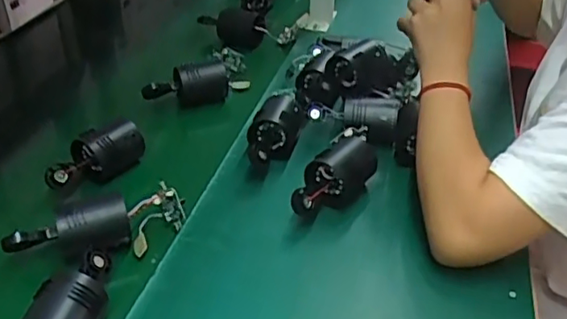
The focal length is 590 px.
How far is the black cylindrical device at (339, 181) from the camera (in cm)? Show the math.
Opposite edges: (298, 215), (369, 144)
Physical size ≈ 10.9 cm
Size in the image = √((369 - 298)² + (215 - 144)²) = 100 px
Distance from the camera = focal length × physical size / size in the image = 590 × 10.9 / 100 = 64.3 cm
